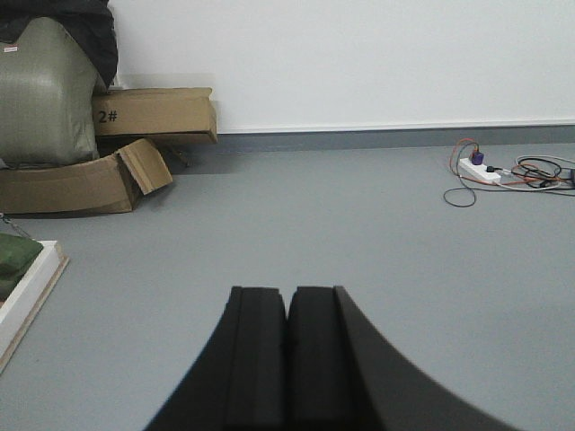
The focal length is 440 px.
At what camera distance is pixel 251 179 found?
6.867ft

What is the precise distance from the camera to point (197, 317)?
1.355 m

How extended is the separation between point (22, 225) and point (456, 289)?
1.641 metres

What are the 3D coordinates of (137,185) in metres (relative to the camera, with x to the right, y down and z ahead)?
(-0.645, -0.063, 1.935)

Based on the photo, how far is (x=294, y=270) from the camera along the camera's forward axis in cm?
152.8

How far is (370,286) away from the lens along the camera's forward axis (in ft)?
4.763

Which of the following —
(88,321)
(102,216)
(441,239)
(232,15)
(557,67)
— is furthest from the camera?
(557,67)

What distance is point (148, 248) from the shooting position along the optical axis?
1.654m

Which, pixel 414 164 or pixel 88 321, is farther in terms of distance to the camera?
pixel 414 164

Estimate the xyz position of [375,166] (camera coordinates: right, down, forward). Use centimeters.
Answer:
(43.1, -16.3, 217.1)

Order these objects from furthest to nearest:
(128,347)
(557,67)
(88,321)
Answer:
1. (557,67)
2. (88,321)
3. (128,347)

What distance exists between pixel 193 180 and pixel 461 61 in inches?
54.40

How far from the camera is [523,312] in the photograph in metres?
1.349

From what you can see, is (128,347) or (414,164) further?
(414,164)

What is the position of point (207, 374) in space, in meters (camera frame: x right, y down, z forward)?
(-0.016, 0.035, 0.090)

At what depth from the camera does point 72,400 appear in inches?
44.23

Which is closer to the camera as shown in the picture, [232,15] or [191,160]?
[232,15]

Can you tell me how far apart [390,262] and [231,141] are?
1122 millimetres

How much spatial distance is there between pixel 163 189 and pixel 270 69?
75.5 centimetres

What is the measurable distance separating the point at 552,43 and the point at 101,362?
89.21 inches

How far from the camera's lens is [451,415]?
74 millimetres

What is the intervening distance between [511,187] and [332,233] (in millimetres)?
881

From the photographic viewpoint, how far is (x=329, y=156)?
227.5 cm
